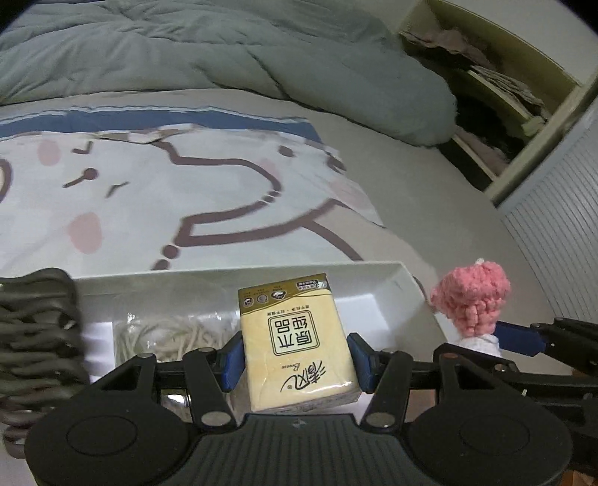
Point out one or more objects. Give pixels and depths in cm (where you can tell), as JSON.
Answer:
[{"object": "yellow tissue pack", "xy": [295, 344], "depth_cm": 12.6}, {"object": "slatted door", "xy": [561, 209]}, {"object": "bear-print cloth", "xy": [209, 194], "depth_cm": 25.4}, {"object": "white tray", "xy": [389, 279], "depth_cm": 25.4}]

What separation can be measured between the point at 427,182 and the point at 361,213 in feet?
1.23

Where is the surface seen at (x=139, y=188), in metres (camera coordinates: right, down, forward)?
(-0.148, -0.079, 0.221)

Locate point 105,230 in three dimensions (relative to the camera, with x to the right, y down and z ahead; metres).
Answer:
(-0.156, -0.035, 0.185)

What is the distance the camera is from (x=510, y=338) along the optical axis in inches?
5.74

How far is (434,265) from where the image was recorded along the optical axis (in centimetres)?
39.3

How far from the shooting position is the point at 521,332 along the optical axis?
0.455 feet

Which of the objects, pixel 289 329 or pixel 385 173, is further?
pixel 385 173

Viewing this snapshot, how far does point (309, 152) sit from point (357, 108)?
35.5cm

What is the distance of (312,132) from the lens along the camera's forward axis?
1.459 ft

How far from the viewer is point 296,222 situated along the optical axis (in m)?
0.28

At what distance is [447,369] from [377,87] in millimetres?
789

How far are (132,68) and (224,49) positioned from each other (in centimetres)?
17.5

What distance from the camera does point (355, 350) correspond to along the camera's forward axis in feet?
0.40

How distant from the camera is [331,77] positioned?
528mm

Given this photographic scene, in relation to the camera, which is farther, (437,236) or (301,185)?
(437,236)

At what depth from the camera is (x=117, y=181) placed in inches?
8.39

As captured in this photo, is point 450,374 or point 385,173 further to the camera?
point 385,173
